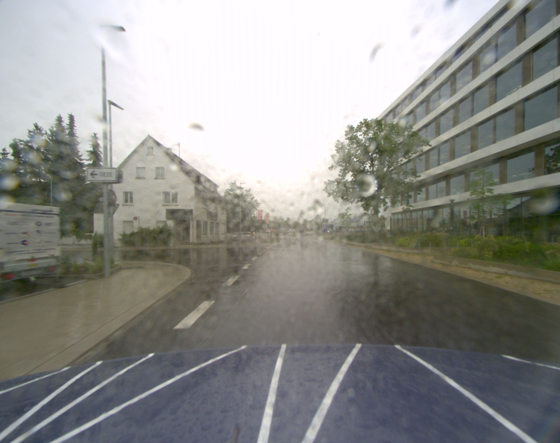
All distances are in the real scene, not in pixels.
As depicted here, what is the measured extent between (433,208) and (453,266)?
32578mm

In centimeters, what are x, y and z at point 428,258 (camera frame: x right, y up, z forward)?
(857, -213, 1242)

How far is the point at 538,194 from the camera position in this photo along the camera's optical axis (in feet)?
68.6

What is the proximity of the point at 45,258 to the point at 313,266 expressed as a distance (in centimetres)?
929

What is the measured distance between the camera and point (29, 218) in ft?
19.2

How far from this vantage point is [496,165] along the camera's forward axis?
88.1 feet

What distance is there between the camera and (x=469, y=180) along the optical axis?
2859cm

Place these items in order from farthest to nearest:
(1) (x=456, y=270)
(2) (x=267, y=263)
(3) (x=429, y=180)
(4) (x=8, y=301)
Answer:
(3) (x=429, y=180) > (2) (x=267, y=263) > (1) (x=456, y=270) > (4) (x=8, y=301)

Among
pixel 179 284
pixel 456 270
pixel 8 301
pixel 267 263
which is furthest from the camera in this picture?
pixel 267 263

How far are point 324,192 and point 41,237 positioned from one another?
25.7 meters

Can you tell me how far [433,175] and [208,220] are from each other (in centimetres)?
3274

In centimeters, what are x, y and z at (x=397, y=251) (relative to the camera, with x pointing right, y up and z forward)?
(853, -219, 1580)

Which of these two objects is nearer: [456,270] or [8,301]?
[8,301]

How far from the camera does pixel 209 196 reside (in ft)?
96.6

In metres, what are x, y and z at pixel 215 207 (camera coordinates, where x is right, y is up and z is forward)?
(-9.34, 1.92, 32.25)

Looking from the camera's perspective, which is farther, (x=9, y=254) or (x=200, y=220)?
(x=200, y=220)

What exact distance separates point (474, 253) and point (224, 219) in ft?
109

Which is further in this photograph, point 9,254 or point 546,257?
point 546,257

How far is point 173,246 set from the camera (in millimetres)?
24029

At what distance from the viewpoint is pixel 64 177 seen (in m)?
25.9

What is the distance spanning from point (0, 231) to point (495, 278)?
45.5 feet

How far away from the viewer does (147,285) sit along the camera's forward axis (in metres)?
6.98

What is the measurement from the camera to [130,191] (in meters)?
24.4
